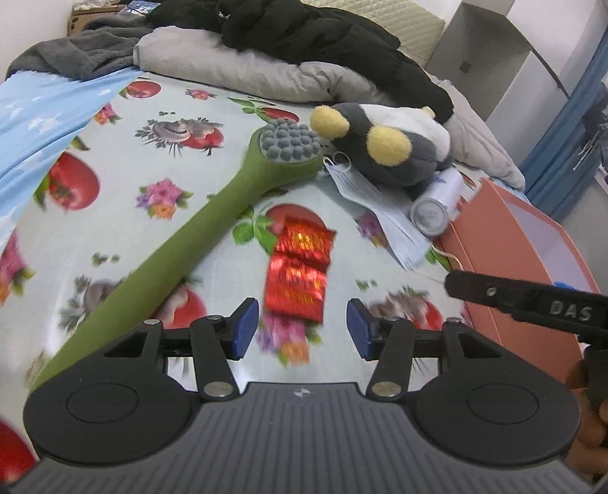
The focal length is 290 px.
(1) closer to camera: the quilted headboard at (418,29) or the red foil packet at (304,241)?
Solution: The red foil packet.
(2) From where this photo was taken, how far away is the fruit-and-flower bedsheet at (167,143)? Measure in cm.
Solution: About 32.1 cm.
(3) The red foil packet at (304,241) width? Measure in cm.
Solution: About 5.1 cm.
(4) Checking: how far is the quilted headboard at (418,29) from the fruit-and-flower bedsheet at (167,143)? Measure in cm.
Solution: About 196.1 cm.
